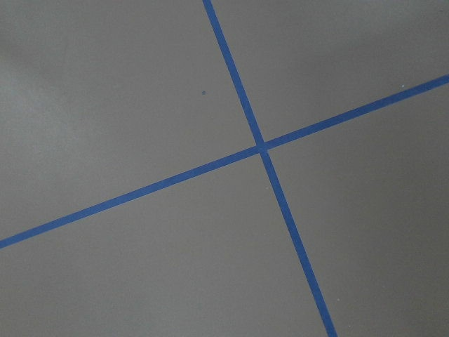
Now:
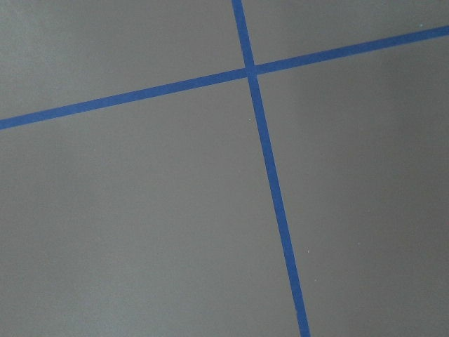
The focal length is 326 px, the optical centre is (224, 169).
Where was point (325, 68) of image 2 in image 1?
[326, 135]
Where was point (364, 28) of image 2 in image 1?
[353, 97]
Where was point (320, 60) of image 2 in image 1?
[319, 129]
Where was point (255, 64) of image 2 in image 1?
[265, 141]
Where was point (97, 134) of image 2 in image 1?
[140, 218]
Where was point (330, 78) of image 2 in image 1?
[331, 143]
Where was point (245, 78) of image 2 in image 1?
[258, 154]
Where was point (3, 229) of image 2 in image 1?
[69, 311]
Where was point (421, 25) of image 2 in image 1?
[403, 86]
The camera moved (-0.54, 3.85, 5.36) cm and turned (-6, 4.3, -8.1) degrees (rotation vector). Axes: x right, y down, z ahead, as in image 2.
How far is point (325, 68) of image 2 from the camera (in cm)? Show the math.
Same point in image 1: (326, 135)
Lens distortion: small
With the camera's turn undone = (326, 135) rotated by (6, -4.3, 8.1) degrees = (307, 114)
Disparity in y = 114 − 68 = 46 px
Pixels from centre = 114 − 169 = -55 px
Depth = (focal length × move down − pixels from centre × move ahead) ÷ disparity = (326 × 3.85 − (-55) × 5.36) ÷ 46 = (1255.1 − (-294.8)) ÷ 46 = 1549.9 ÷ 46 = 33.7 cm
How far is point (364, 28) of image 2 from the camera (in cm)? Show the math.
Same point in image 1: (353, 97)
Lens distortion: small
With the camera's turn undone = (353, 97) rotated by (6, -4.3, 8.1) degrees = (340, 80)
Disparity in y = 80 − 28 = 52 px
Pixels from centre = 80 − 169 = -89 px
Depth = (focal length × move down − pixels from centre × move ahead) ÷ disparity = (326 × 3.85 − (-89) × 5.36) ÷ 52 = (1255.1 − (-477.04)) ÷ 52 = 1732.14 ÷ 52 = 33.3 cm
